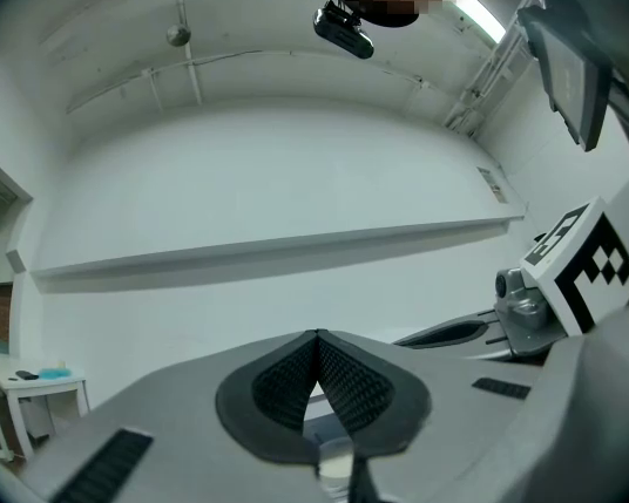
How much distance separates the camera from point [308, 154]?
1) 1.047m 2) 0.489m
1
Which is at less depth: point [455, 153] or point [277, 213]?
1) point [455, 153] 2) point [277, 213]
2
If I drew a straight line from point [444, 133] to point [455, 153], how long would it be?
1) 0.699m 2) 0.397m
2
how far away is point [444, 133] from the camera in this shot
1) 16.317m 2) 1.660m 3) 7.617m 4) 3.556m
2
What's the z-distance of point [261, 174] from the camera?
1) 1.749m 2) 0.496m 3) 3.284m 4) 0.931m
4
Please verify whether the lens is less than 2m from point [306, 272].
1) Yes 2) No
1
Distance between point [306, 272] and point [308, 154] please
1) 0.350m 2) 0.164m 3) 0.748m
3
What's the depth of point [416, 270] in this frame?
1) 1.033m 2) 2.175m
1
